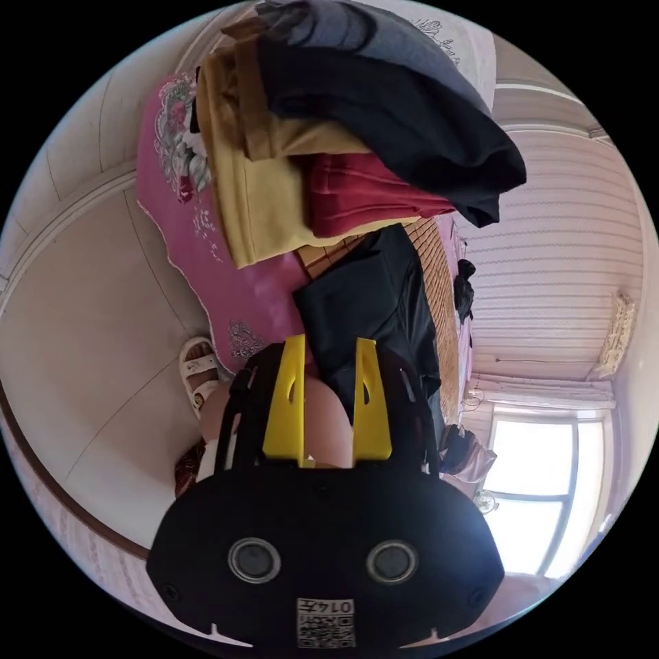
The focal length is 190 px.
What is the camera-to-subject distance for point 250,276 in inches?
7.36

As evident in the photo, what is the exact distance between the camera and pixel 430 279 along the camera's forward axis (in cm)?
53.5

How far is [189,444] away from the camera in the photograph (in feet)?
1.59

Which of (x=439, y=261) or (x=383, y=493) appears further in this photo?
(x=439, y=261)

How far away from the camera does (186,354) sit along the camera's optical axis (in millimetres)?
474

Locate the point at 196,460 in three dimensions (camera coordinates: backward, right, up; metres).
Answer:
(-0.483, -0.467, -0.426)

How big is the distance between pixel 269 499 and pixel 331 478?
0.77 inches

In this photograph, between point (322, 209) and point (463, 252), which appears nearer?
point (322, 209)

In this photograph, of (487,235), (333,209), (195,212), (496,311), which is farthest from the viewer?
(496,311)

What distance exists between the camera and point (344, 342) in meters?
0.24

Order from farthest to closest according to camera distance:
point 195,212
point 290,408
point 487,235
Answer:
point 487,235 > point 195,212 > point 290,408

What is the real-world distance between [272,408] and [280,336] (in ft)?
0.49

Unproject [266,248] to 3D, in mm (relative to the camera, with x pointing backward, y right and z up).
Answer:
(-138, -52, 69)

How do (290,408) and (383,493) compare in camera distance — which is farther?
(290,408)

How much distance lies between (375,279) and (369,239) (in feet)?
0.21

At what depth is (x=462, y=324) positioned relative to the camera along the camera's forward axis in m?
1.16

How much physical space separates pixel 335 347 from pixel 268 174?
0.19 m

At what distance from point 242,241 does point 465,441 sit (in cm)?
122.7

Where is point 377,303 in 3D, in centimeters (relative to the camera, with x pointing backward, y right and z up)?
(-26.1, 6.2, 4.5)

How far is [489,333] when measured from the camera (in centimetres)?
181.7

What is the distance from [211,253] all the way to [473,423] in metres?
2.68

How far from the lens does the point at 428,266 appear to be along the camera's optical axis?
0.52 metres

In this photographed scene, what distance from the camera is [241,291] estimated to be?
8.41 inches
